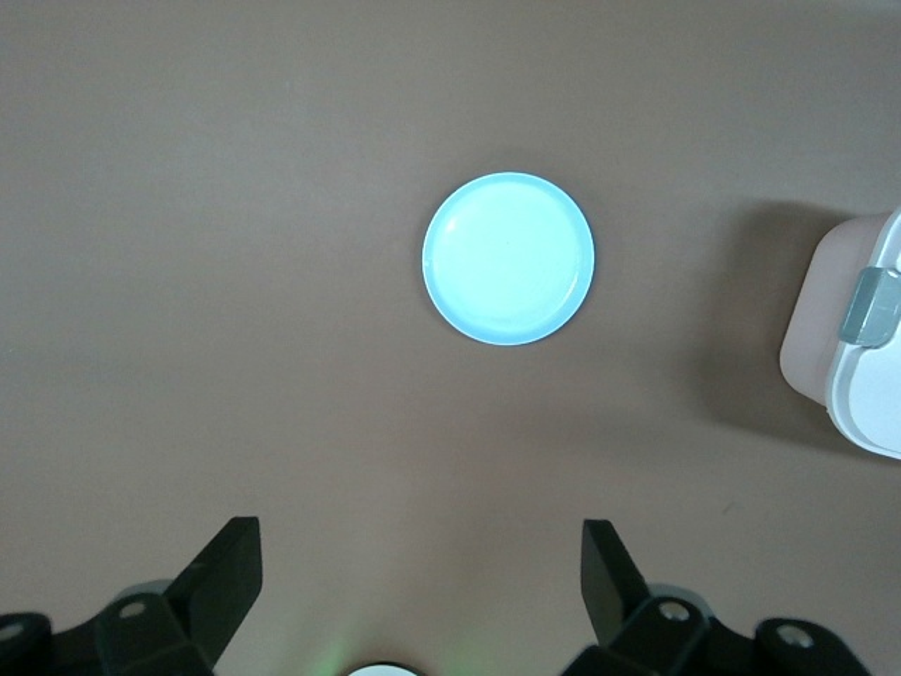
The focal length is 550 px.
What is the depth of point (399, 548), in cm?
67.0
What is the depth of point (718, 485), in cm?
63.9
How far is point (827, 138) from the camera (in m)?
0.57
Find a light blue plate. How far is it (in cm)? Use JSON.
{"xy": [508, 252], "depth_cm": 60.1}
